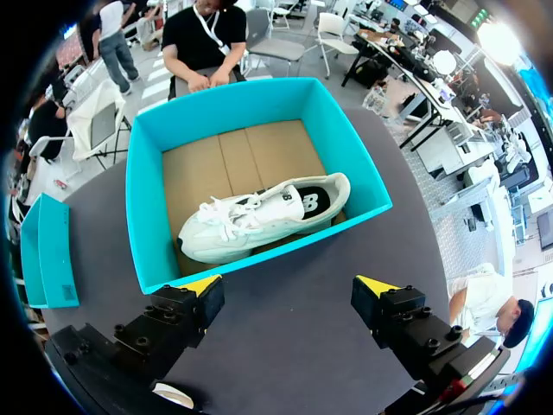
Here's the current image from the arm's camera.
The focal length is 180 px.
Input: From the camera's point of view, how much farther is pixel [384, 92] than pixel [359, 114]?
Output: I'd say 99.0 cm.
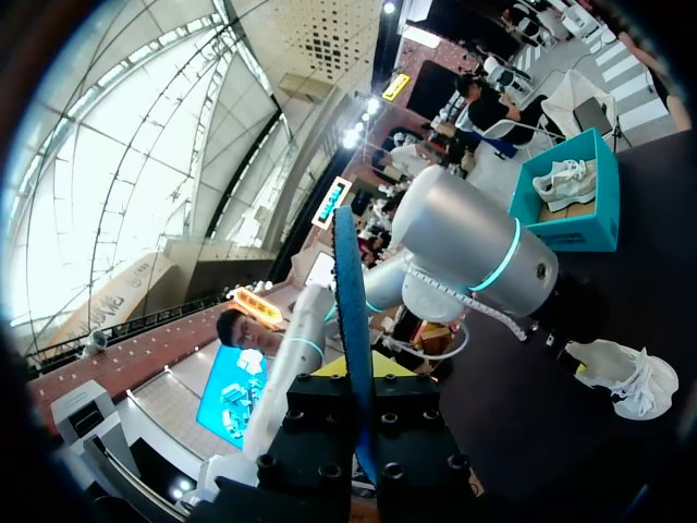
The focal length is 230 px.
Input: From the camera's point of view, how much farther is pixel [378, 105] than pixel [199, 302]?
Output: I'd say 88.8 cm.
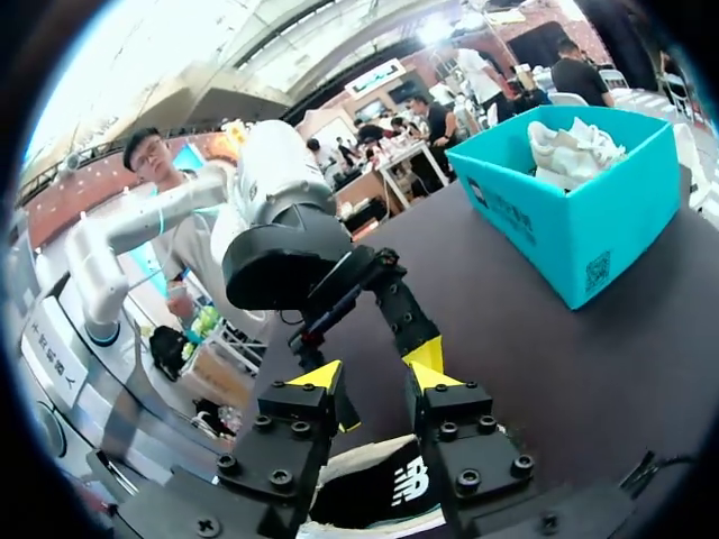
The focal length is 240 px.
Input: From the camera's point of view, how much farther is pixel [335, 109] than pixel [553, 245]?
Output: I'd say 534.3 cm.
